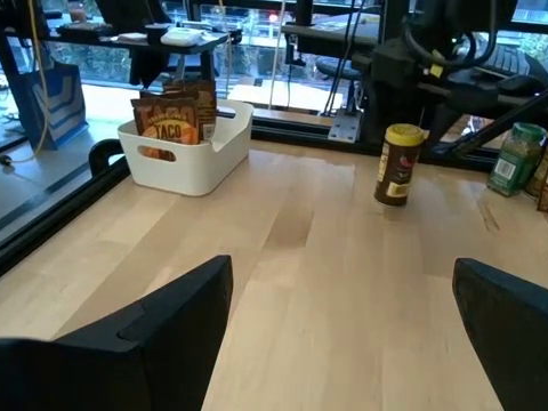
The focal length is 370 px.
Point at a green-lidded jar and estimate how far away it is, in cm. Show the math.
Pixel: (521, 150)
Opposite edges: (504, 194), (531, 125)
Size in the image = sqrt((531 - 504)**2 + (194 - 125)**2) = 74 px
Physical size ~ 10.9 cm
Depth = focal length * physical size / size in the image = 370 * 10.9 / 74 = 54.5 cm
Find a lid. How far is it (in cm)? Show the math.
Pixel: (404, 135)
Opposite edges: (386, 132), (424, 137)
Size in the image = sqrt((424 - 386)**2 + (137 - 132)**2) = 38 px
Physical size ~ 4.7 cm
Depth = focal length * physical size / size in the image = 370 * 4.7 / 38 = 45.8 cm
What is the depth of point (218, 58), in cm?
248.6
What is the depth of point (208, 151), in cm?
48.9
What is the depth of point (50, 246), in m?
0.414
